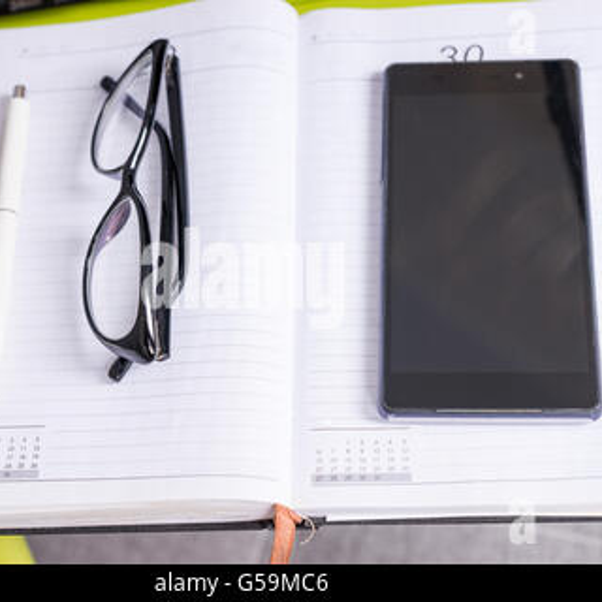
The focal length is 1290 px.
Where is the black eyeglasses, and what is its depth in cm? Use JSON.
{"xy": [128, 213], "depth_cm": 52.8}
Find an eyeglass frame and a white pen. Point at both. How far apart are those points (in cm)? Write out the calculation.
Eyeglass frame: pixel (128, 194), depth ≈ 52.7 cm
White pen: pixel (4, 239), depth ≈ 52.5 cm
Gap across the image ≈ 5.4 cm
Depth gap = 52.7 − 52.5 = 0.2 cm
Total distance = √(gap across the image² + depth gap²) = √(5.4² + 0.2²) = 5.4 cm
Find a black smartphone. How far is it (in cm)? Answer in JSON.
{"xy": [486, 241], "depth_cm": 51.6}
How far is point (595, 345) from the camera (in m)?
0.496
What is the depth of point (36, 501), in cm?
49.2
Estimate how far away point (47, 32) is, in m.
0.570
